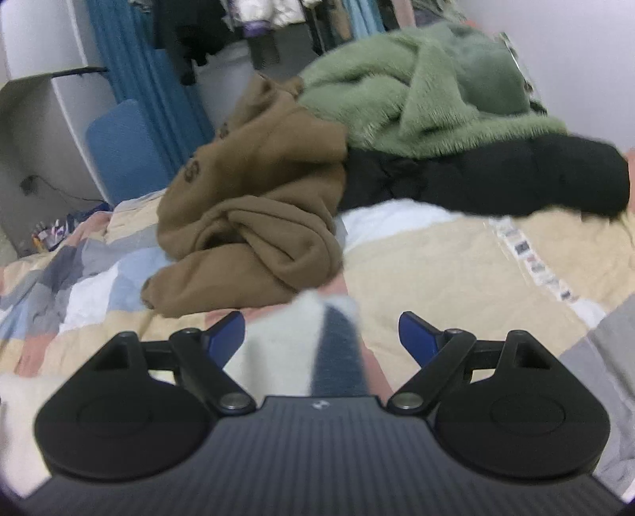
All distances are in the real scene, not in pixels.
(1) Between pixel (79, 289) and pixel (515, 276), what's the distance?
Solution: 84.4cm.
(2) Between pixel (550, 407) and pixel (233, 68), what's the distance?
Solution: 264.0cm.
(3) Between pixel (446, 175) and pixel (154, 308), what's the distance?
Solution: 49.0cm.
(4) ok so pixel (446, 175) and pixel (79, 289), which one is further away from the camera in this shot
Solution: Pixel (79, 289).
(5) What is the depth value of pixel (154, 308)?
Solution: 38.4cm.
(6) What's the camera's distance to pixel (515, 276)?
Solution: 28.3cm.
(7) What is the distance between the camera and pixel (343, 489)?
Solution: 3.4cm.
